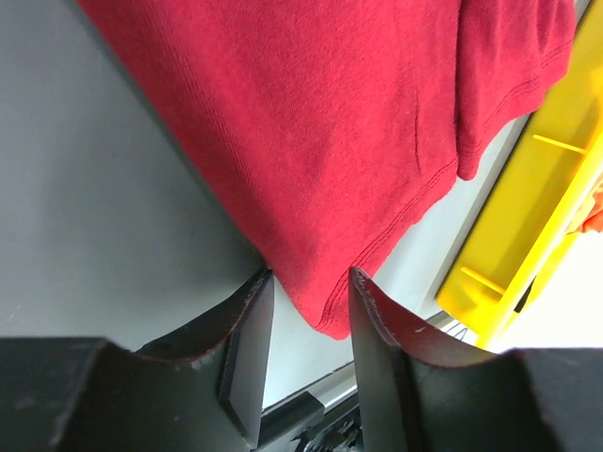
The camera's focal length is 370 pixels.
(1) Could you estimate how far the red cloth seen at [330, 122] is from the camera? Answer in metres.
Solution: 0.129m, roughly.
(2) depth from camera for point [484, 278]
Answer in metres.
Solution: Approximately 0.318m.
(3) What's the distance to point [58, 188] from the camera position? Answer in metres.
Solution: Maybe 0.082m.
(4) depth of point [359, 334]
Answer in metres.
Solution: Around 0.098m.
(5) depth of point [337, 364]
Answer in metres.
Solution: Maybe 0.262m.
(6) Is point [482, 231] at less than 0.42m from the camera? Answer yes or no.
Solution: Yes
(7) How far back from the lens is point [97, 335]? Answer in metres.
Solution: 0.109m or so.
(8) Find the distance between point [113, 241] and the camera. Answer in metres.
Solution: About 0.097m.
